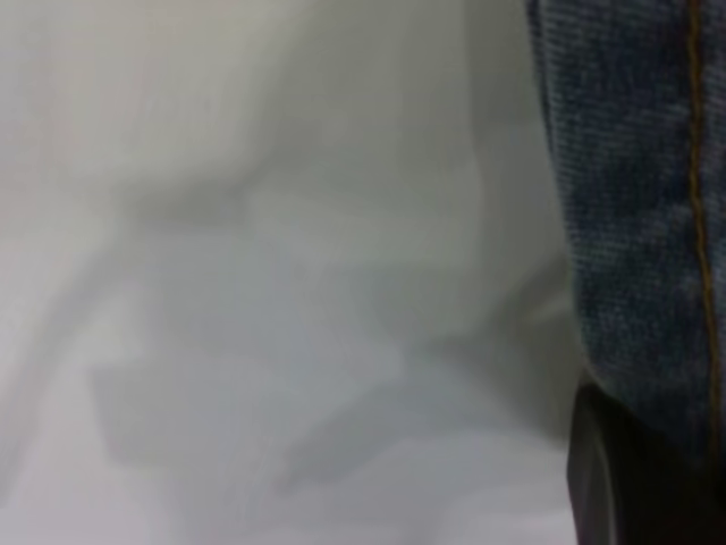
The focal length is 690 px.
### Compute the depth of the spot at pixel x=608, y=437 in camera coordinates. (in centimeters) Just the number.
10.6

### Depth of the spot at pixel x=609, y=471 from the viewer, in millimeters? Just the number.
97

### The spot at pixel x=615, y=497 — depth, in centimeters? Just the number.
9.0

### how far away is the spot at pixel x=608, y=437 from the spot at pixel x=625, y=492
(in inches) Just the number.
0.6

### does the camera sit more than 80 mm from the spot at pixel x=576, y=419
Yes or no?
yes

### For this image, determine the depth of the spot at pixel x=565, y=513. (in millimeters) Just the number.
140

